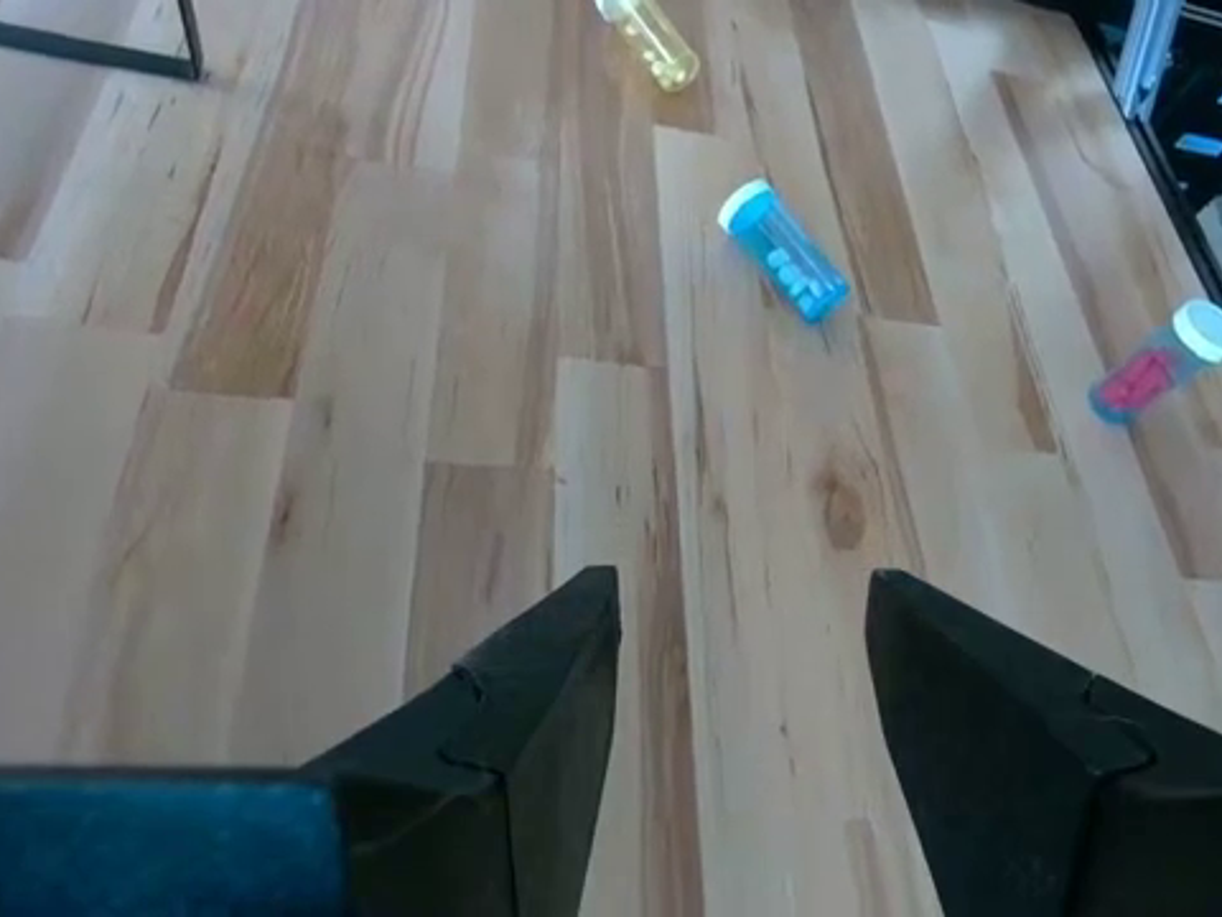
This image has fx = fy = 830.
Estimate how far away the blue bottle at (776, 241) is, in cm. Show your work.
True span ≈ 6.5 cm
Opposite edges: (734, 192), (831, 306)
Apparent span = sqrt((831 - 734)^2 + (306 - 192)^2) = 150 px
Distance from the camera = focal length * true span / apparent span = 830 * 6.5 / 150 = 36.0 cm
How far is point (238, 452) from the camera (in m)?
0.263
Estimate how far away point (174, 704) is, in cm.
22.4
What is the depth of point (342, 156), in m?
0.334
